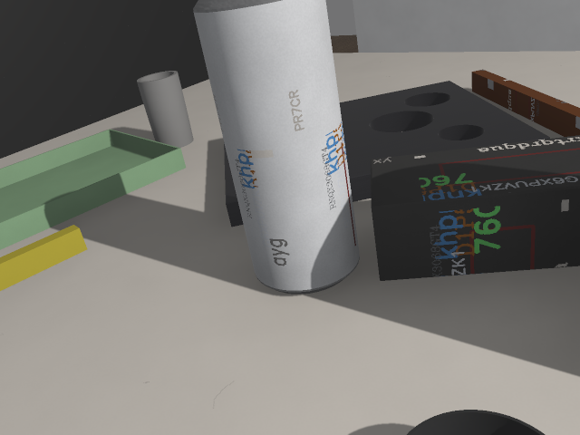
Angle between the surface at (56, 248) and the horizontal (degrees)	90 deg
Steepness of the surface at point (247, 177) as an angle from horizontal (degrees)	90 deg
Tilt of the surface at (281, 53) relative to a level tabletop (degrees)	90 deg
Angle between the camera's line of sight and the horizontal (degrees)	26 deg
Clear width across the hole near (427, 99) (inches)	1.4 in
